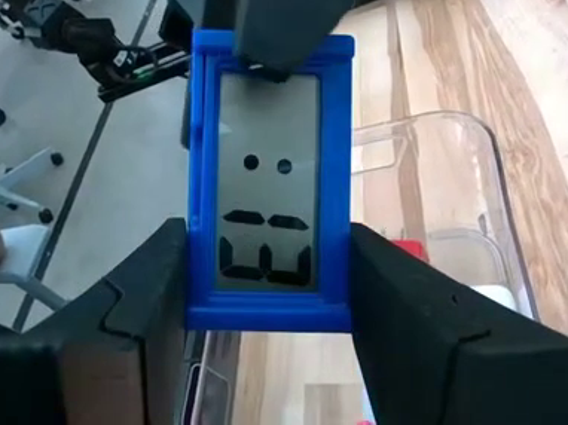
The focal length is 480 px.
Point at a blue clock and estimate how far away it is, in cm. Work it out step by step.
Pixel: (271, 128)
Edge pixels: (268, 330), (272, 82)
Apparent size = sqrt((272 - 268)^2 + (330 - 82)^2) = 248 px
Real size ≈ 5.0 cm
Distance from the camera = focal length * real size / apparent size = 480 * 5.0 / 248 = 9.7 cm
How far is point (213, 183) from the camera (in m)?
0.099
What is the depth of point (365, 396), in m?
0.296
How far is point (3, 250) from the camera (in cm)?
77.7
